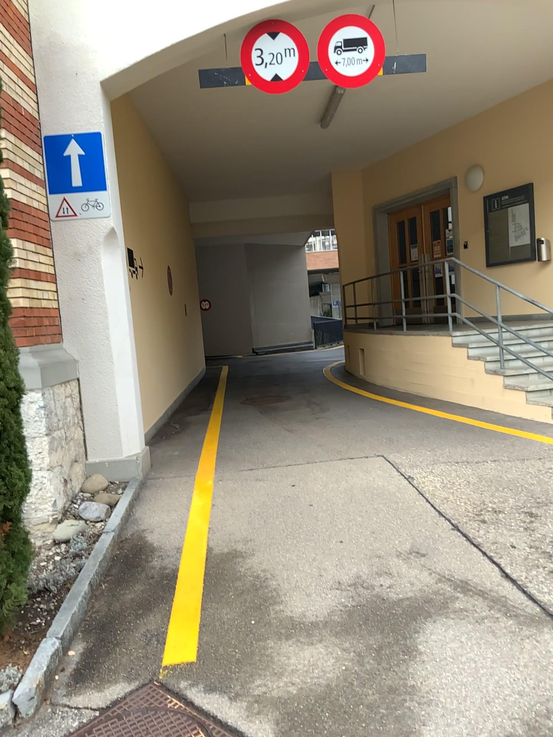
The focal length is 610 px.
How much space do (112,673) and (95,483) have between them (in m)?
2.40

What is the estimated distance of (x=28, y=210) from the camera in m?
4.52

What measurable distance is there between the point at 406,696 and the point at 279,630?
733 millimetres

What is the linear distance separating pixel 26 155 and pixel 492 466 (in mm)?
4259

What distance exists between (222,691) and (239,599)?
0.75m

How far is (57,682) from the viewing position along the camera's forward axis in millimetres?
2680

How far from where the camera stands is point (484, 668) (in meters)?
2.50

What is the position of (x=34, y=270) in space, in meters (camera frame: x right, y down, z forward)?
(-1.81, -0.67, 4.61)

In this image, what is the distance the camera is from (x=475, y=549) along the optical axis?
355 cm

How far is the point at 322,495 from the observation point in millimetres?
4672

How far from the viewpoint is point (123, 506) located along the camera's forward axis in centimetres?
459

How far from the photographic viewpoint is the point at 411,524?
4008mm

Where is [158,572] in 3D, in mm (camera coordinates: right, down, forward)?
(-693, 1261, 3635)

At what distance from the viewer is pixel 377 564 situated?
138 inches

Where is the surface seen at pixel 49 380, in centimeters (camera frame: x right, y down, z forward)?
(-176, 15, 477)

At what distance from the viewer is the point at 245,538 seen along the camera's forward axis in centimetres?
401

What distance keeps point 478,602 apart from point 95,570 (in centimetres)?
216
